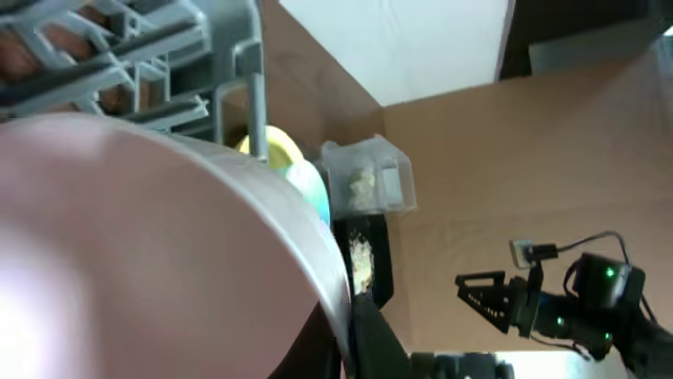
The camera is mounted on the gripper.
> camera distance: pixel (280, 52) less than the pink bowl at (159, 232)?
no
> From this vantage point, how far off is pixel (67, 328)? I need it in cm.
10.4 cm
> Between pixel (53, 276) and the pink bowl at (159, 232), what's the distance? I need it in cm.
3.1 cm
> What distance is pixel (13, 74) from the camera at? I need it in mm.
186 mm
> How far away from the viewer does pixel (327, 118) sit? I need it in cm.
66.3 cm
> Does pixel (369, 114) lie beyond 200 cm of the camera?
no
